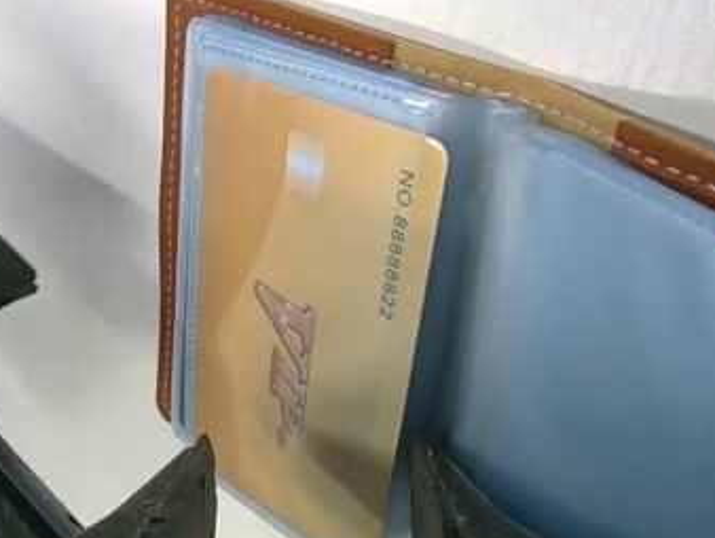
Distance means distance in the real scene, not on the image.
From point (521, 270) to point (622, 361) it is 2 centimeters.
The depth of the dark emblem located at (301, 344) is 15 centimeters.
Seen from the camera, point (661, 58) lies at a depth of 11 centimeters.
